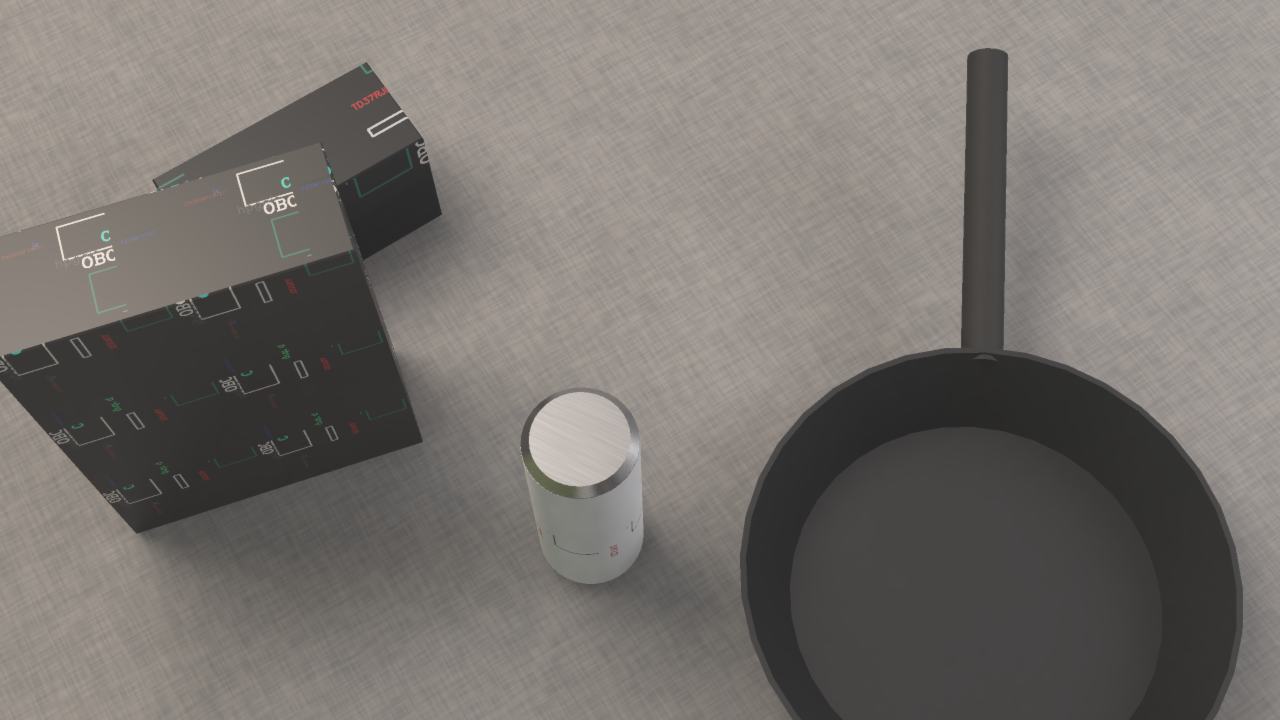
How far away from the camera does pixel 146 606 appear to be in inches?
32.93

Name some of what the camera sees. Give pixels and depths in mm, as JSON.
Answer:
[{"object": "can", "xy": [585, 483], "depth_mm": 718}]

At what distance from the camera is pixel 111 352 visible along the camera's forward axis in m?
0.687

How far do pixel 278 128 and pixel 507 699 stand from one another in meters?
0.318

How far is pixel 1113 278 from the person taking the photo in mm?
908

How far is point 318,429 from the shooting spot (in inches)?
32.14

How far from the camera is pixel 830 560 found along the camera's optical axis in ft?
2.748

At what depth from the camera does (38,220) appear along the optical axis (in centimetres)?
93.3

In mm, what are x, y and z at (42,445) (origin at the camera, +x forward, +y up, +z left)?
(875, -45, 317)

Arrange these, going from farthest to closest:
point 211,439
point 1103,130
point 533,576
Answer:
point 1103,130
point 533,576
point 211,439

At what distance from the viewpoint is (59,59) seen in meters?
0.979

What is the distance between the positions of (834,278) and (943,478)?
0.426 feet

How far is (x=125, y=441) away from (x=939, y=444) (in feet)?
1.337

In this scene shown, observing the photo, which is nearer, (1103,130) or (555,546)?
(555,546)

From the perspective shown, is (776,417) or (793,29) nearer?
(776,417)

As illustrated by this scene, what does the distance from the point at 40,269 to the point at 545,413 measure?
0.220m

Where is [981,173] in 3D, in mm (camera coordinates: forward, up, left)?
(866, 98, -179)

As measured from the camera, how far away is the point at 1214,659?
78.0cm
